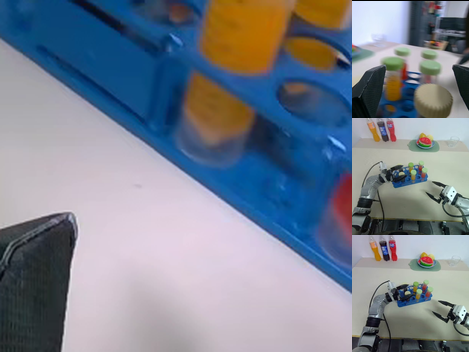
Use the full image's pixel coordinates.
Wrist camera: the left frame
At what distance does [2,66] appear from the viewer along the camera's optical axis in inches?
10.13

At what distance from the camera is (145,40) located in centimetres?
22.1

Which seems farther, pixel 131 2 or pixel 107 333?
pixel 131 2

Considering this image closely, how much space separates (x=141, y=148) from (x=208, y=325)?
3.25 inches

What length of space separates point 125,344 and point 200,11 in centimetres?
13.1

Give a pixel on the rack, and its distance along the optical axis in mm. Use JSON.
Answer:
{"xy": [58, 0], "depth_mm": 236}

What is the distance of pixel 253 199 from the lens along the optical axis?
0.739 ft

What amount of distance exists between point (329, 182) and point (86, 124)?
0.098 metres

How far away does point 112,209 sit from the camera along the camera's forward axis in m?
0.211

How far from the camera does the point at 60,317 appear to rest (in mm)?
96

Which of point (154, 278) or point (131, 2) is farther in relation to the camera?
point (131, 2)

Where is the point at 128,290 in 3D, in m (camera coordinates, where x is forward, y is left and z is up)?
(0.187, 0.014, -0.035)

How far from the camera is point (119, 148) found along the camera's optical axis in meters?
0.236

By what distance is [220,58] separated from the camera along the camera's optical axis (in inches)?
8.26

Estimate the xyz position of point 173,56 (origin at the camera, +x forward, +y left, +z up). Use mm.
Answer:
(215, 1, 41)

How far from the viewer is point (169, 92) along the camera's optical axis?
0.226 meters

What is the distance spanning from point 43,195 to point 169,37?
0.230ft

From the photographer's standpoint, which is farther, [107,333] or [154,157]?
[154,157]
